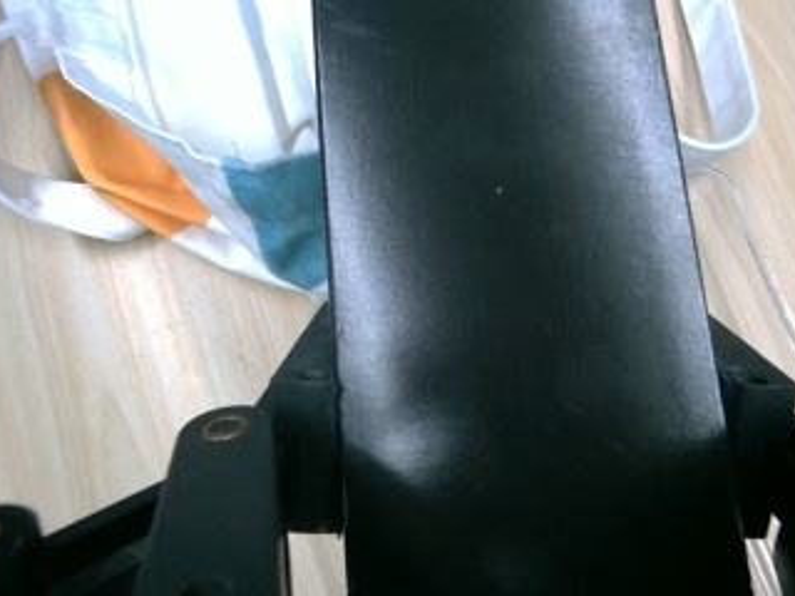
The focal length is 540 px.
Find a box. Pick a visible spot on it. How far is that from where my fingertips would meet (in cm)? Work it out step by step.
Where the fingertips would meet: at (501, 328), depth: about 11.2 cm
Box: at (510, 299), depth: about 7.6 cm
Ahead = object depth - fingertip depth = 7.6 - 11.2 = -3.6 cm
Right of the fingertips: about -0.2 cm
Down from the fingertips: about -0.6 cm
Total distance = sqrt(ahead^2 + right^2 + down^2) = sqrt((-3.6)^2 + (-0.2)^2 + (-0.6)^2) = 3.7 cm
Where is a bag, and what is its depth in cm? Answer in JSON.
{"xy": [182, 112], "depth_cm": 22.5}
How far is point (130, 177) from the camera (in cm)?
22.2
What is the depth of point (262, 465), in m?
0.06
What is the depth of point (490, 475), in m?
0.07
